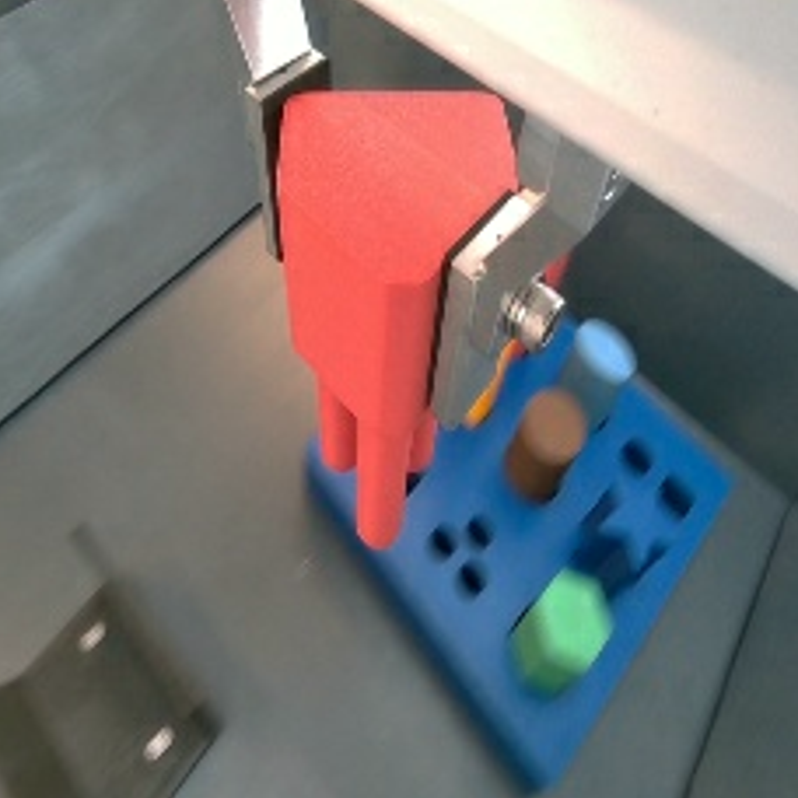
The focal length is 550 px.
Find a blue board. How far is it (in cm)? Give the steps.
Position in the image: (470, 558)
Opposite edges: (413, 628), (687, 435)
Size in pixels = √((687 - 413)² + (628 - 435)²) = 335 px
True size ≈ 24.2 cm
Distance from the camera = focal length × true size / size in pixels = 550 × 24.2 / 335 = 39.7 cm
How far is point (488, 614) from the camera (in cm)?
35.6
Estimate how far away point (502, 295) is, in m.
0.106
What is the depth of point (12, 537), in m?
0.417
